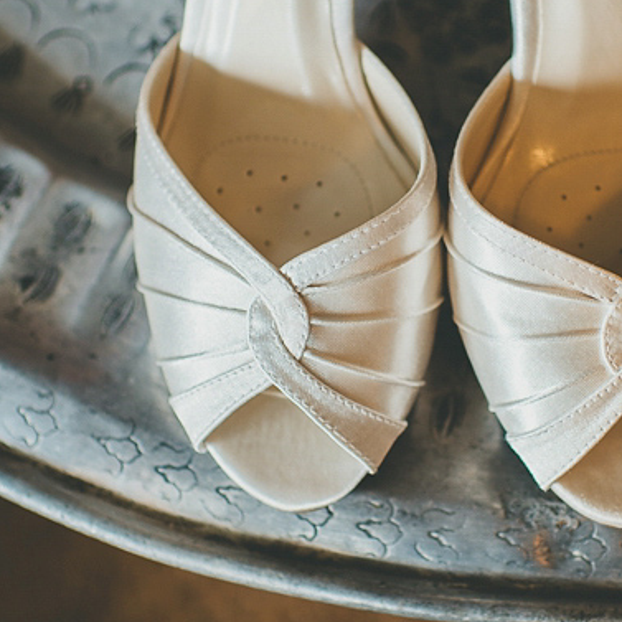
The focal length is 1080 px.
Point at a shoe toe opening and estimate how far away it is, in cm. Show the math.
Position in the image: (282, 456)
Endpoints: (218, 426), (353, 487)
Size in the image = sqrt((353 - 218)^2 + (487 - 426)^2) = 148 px
Actual size: about 4.2 cm
Depth = focal length * actual size / size in the image = 1080 * 4.2 / 148 = 30.6 cm
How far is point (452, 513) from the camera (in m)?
0.335
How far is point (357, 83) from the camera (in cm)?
32.0
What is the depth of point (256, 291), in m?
0.282
